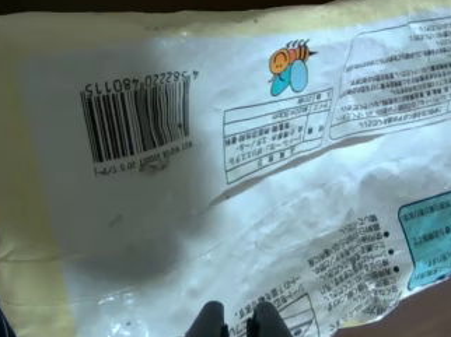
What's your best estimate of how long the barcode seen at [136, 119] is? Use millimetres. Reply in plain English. The estimated length of the barcode seen at [136, 119] is 23 mm.
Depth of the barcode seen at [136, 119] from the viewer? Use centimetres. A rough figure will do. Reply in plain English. The camera sees the barcode seen at [136, 119] at a depth of 10 cm.
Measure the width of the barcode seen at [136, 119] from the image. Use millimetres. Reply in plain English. Measured across, the barcode seen at [136, 119] comes to 14 mm.
